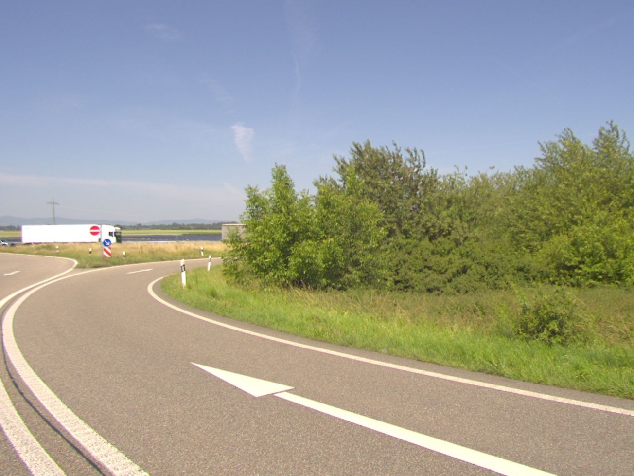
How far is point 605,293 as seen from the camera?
16051 millimetres

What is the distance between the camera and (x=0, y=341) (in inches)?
329

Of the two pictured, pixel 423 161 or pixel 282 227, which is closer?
pixel 282 227

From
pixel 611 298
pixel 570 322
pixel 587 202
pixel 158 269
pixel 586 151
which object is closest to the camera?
pixel 570 322

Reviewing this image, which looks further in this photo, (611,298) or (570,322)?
(611,298)

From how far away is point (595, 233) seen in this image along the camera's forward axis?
19.9 metres

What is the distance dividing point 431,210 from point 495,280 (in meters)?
7.45

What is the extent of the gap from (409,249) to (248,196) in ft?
33.8

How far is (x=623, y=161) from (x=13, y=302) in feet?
92.6

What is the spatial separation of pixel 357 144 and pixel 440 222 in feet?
23.8

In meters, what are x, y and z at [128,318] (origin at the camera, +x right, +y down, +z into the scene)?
(-4.22, 1.76, 11.27)

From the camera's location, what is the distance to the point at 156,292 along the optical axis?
18606mm

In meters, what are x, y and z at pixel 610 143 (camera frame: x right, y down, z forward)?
(17.34, -5.40, 27.50)

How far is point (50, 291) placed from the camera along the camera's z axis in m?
18.7

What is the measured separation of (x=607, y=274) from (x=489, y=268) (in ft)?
16.1

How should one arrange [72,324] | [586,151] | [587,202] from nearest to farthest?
[72,324]
[587,202]
[586,151]

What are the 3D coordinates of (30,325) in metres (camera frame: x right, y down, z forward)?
(-5.73, 1.71, 10.20)

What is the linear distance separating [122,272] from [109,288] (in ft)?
39.1

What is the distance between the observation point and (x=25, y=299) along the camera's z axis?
51.6 feet

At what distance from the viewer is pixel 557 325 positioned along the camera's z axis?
698 cm

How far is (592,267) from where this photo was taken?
66.3 ft

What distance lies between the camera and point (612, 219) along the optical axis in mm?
20420

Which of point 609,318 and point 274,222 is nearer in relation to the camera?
point 609,318
